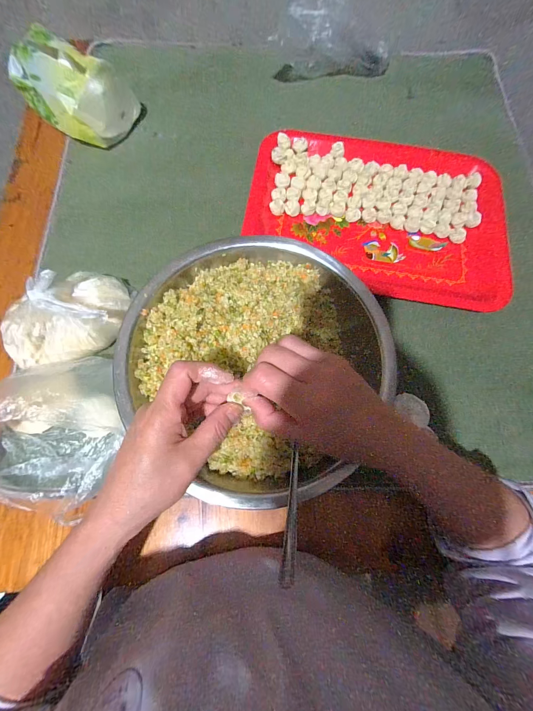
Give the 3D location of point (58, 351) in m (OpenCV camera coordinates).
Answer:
(-0.246, -0.005, 0.342)

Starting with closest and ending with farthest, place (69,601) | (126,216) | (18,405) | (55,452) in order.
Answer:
1. (69,601)
2. (18,405)
3. (55,452)
4. (126,216)

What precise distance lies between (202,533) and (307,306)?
0.283m

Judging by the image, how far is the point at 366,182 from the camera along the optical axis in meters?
0.453

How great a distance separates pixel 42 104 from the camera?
0.428 metres

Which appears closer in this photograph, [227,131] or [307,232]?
[307,232]

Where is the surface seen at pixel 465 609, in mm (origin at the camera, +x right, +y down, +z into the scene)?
(157, 201, 229)

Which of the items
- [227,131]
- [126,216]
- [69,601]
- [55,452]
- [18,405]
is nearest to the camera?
[69,601]

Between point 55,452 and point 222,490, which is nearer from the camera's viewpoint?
point 222,490

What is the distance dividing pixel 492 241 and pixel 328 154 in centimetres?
28.8

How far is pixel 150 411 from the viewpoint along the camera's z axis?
0.202m

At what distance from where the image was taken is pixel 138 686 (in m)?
0.184

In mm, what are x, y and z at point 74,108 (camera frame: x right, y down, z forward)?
(-266, -343, 402)

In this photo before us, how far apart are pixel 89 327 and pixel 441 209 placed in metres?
0.527

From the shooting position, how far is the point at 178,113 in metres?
0.503

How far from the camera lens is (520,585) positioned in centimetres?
22.8

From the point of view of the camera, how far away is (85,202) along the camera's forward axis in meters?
0.440

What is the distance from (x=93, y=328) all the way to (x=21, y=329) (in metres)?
0.081

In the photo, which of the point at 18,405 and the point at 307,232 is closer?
the point at 18,405

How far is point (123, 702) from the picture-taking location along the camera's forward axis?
178 mm

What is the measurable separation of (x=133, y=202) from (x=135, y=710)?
1.749ft

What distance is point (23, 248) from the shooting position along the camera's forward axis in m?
0.425

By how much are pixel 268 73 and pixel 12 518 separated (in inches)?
30.83
